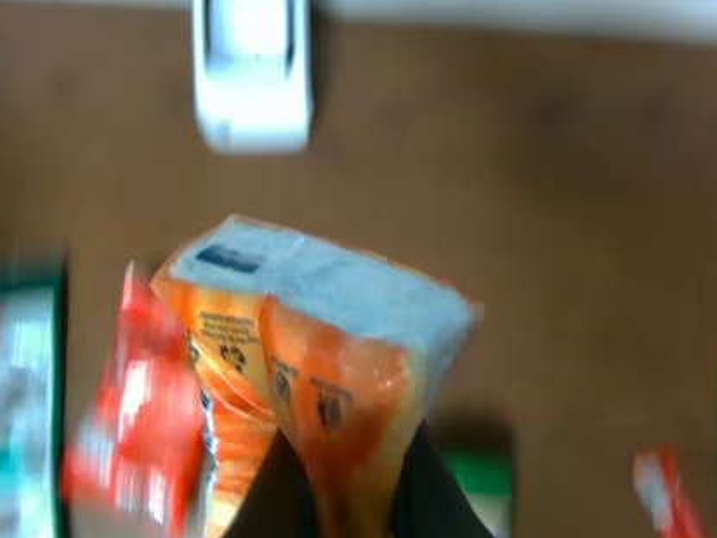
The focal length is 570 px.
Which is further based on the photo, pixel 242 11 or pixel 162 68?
pixel 162 68

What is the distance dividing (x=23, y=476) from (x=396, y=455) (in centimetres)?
46.2

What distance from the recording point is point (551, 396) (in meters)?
0.445

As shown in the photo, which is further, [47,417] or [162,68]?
[162,68]

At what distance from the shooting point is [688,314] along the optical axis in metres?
0.454

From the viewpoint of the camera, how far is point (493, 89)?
1.619 ft

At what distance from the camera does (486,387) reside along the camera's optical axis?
17.62 inches

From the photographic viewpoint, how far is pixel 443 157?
0.483 metres

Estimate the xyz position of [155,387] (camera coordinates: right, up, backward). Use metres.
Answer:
(-0.154, -0.090, -0.424)

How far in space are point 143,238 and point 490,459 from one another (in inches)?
13.14

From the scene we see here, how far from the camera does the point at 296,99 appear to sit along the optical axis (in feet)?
1.474

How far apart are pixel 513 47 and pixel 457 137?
0.331ft

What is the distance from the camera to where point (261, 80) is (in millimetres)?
436

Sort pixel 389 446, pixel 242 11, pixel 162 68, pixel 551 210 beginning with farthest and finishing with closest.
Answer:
pixel 162 68, pixel 551 210, pixel 242 11, pixel 389 446

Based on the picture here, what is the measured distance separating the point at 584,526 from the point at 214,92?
17.18 inches

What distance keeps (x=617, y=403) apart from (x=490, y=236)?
0.529 ft

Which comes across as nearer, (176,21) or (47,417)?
(47,417)

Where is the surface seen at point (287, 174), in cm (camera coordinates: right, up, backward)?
(-6.2, 8.2, -48.5)

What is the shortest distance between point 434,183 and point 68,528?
0.404 meters

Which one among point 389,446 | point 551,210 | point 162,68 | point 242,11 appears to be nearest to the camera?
point 389,446

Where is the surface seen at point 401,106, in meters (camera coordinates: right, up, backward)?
(0.038, 0.143, -0.493)

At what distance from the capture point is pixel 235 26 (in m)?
0.430

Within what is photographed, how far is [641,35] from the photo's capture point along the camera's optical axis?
0.499 m
